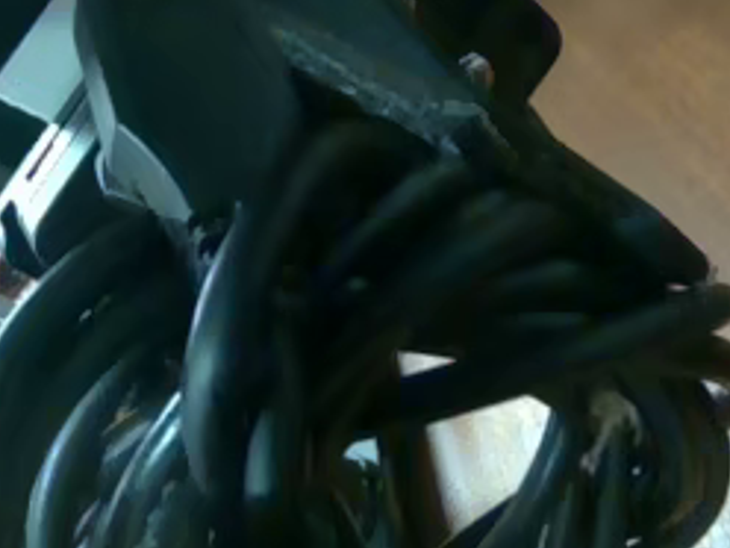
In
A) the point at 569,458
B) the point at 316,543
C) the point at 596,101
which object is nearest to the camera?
the point at 316,543

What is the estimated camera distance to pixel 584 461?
0.128m

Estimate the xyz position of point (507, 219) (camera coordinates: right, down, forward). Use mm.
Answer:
(15, -6, 106)

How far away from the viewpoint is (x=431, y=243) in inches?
4.24

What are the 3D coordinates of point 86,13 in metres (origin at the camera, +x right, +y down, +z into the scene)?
(-0.037, -0.034, 0.121)

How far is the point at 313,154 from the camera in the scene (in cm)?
10.9

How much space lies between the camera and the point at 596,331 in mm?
109

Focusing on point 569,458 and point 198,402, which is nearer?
point 198,402

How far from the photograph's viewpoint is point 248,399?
91 millimetres

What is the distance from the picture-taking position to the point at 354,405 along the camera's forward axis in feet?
0.338

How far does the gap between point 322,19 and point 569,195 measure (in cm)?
4.5

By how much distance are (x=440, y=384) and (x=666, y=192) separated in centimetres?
37.8

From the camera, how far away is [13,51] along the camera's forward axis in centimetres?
13.9

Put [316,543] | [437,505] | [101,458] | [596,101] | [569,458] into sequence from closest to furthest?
[316,543]
[101,458]
[569,458]
[437,505]
[596,101]

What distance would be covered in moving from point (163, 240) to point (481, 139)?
0.130 ft

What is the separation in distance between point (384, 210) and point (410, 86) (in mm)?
21

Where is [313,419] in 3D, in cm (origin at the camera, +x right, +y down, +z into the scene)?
(-0.5, 1.4, 9.8)

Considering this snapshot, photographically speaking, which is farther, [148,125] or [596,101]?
[596,101]

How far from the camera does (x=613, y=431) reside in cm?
12.5

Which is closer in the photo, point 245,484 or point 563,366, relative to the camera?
point 245,484

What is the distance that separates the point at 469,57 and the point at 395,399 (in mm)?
88

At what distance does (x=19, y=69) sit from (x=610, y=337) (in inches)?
4.09

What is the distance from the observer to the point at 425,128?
118 mm
